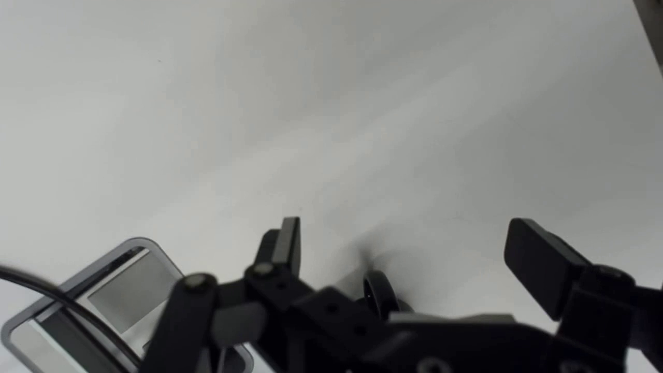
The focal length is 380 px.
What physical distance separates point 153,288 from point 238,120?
0.536ft

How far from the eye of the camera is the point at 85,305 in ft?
1.064

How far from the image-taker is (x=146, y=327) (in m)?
0.337

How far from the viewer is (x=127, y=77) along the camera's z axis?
0.925 feet

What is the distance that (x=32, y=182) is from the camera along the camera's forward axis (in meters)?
0.294

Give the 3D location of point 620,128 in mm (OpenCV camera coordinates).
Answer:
(245, -51, 324)

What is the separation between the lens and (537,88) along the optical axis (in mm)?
309

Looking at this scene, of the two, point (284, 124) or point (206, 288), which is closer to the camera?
point (206, 288)

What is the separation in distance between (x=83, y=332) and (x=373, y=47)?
0.340 meters

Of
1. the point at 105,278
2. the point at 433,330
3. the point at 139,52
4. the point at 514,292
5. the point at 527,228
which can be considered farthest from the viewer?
the point at 514,292

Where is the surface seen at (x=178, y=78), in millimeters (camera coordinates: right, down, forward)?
(-115, -82, 285)

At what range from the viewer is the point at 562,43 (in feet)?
0.990

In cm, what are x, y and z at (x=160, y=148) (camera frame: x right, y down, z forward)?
(-13.3, -3.1, 29.6)

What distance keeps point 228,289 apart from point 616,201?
367 mm

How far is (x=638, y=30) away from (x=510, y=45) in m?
0.106

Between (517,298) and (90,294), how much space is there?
0.381m

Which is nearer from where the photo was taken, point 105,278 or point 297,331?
point 297,331

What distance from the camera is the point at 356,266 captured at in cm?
33.5

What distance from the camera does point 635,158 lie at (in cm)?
33.3

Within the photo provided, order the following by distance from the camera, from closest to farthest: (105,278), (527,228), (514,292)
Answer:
(527,228)
(105,278)
(514,292)

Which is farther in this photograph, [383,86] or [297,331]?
[383,86]

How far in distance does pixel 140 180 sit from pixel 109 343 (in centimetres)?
15.4

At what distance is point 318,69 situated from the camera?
292mm
